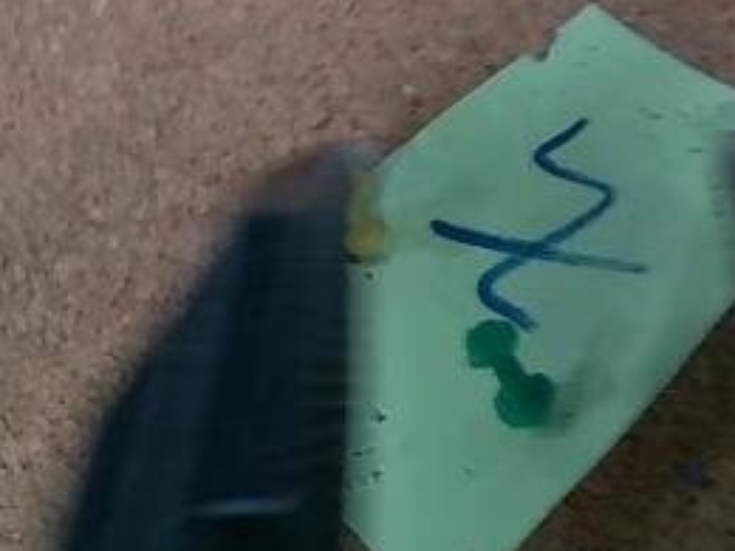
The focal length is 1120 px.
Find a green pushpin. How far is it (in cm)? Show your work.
Pixel: (504, 380)
Endpoints: (484, 323), (541, 427)
Apparent size = sqrt((541 - 484)**2 + (427 - 323)**2) = 119 px
Real size ~ 1.5 cm
Distance = focal length * real size / apparent size = 1120 * 1.5 / 119 = 14.1 cm
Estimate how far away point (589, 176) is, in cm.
15.1
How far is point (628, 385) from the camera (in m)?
0.136
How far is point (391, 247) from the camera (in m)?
0.147
